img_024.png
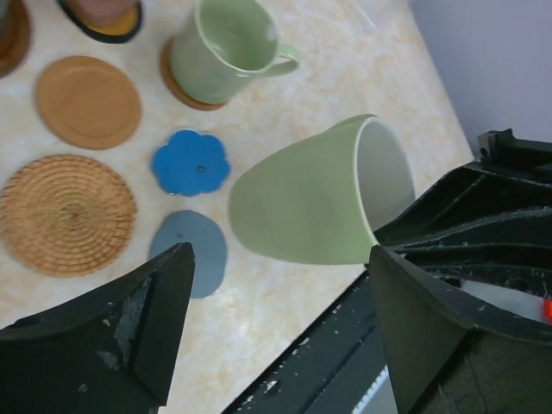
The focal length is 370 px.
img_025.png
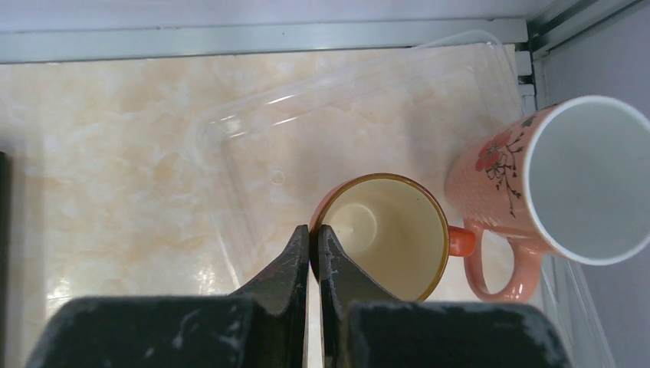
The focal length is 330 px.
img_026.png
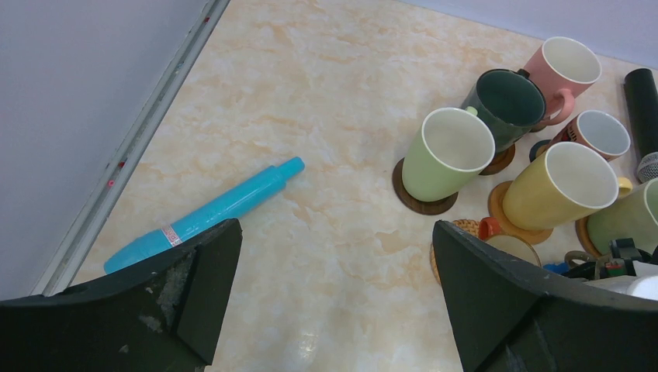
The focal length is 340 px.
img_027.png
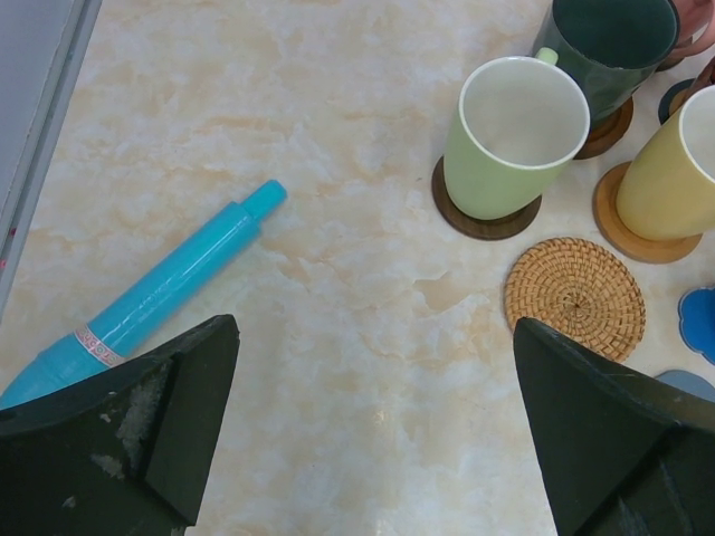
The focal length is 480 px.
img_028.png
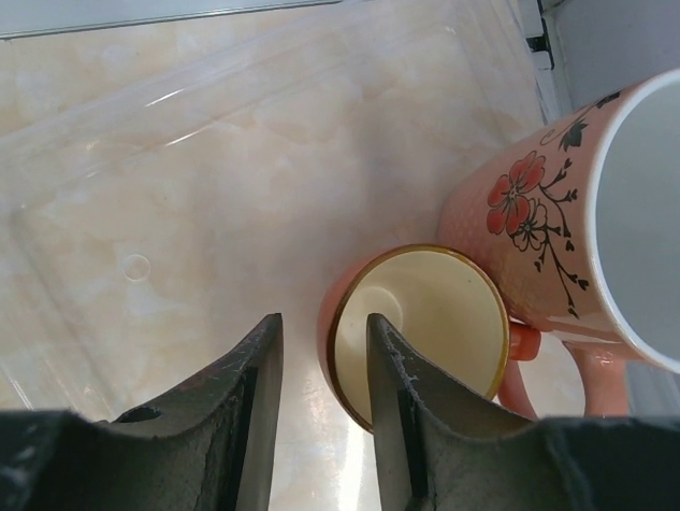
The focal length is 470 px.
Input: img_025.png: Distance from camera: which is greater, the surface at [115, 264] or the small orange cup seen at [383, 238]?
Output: The surface at [115, 264]
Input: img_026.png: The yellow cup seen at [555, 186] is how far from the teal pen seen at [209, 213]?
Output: 36.1cm
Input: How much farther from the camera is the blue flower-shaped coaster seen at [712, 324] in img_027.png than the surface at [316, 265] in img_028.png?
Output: 15.8cm
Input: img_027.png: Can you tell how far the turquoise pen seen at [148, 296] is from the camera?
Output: 33.3cm
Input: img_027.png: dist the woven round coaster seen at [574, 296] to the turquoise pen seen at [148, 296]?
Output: 31.0cm
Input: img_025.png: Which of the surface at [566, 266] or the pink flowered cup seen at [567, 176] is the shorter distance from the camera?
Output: The pink flowered cup seen at [567, 176]
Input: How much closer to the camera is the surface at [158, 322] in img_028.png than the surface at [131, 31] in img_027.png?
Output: 25.8cm
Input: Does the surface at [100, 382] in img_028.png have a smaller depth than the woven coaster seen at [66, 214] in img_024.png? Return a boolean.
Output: True
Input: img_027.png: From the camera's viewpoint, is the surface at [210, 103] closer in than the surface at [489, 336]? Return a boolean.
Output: False
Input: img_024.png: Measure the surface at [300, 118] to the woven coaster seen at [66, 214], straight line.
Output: 30.3cm
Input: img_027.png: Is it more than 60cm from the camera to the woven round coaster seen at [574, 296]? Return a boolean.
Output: False
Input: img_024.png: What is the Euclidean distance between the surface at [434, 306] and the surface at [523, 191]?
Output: 13.5cm
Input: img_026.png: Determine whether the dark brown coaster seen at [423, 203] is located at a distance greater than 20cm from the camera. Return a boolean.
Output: True
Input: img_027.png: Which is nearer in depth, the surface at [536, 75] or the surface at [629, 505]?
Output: The surface at [629, 505]
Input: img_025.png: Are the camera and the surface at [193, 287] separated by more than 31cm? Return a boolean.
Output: False
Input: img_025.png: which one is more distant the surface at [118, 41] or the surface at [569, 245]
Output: The surface at [118, 41]
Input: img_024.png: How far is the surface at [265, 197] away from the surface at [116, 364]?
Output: 15.3cm
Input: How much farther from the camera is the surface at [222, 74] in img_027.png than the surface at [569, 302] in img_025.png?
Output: 16.7cm
